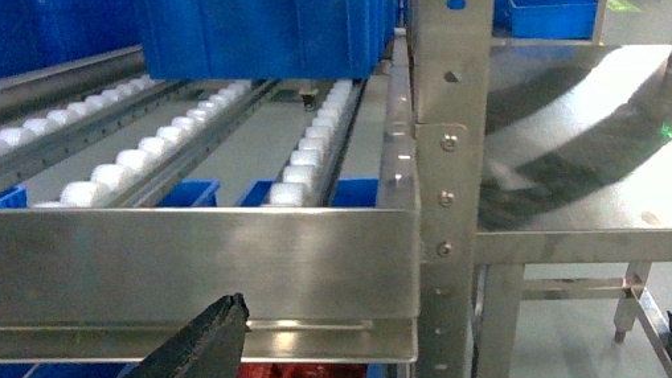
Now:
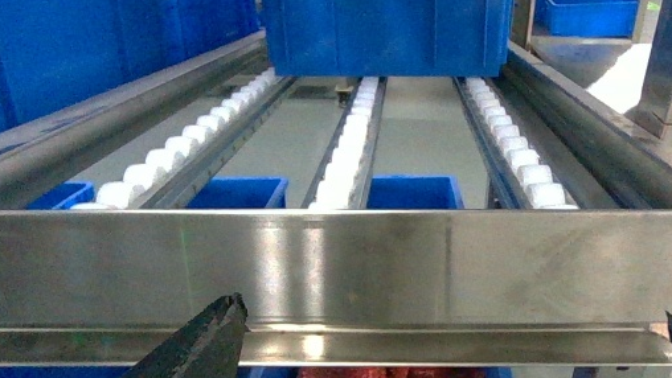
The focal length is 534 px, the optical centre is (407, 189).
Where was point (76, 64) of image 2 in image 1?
out of view
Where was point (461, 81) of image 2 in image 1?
[332, 83]
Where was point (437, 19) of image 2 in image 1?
[300, 21]
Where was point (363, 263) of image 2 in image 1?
[38, 261]
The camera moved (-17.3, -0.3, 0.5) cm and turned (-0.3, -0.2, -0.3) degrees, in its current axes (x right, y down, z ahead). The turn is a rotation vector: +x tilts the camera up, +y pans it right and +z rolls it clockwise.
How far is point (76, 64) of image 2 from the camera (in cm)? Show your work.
Match in image 1: out of view, so can't triangulate
Depth by eye ≈ 53.7 cm
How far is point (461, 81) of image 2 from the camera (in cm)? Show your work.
Match in image 1: (332, 83)
Lens distortion: small
With the camera's turn undone = (332, 83) rotated by (0.3, 0.2, 0.3) degrees = (334, 80)
Disparity in x = 334 − 461 = -127 px
Pixels from centre = 334 − 407 = -73 px
Depth = (focal length × move right − pixels from centre × move ahead) / disparity = (534 × (-17.3) − (-73) × 0.5) / (-127) = (-9238.2 − (-36.5)) / (-127) = -9201.7 / (-127) = 72.5 cm
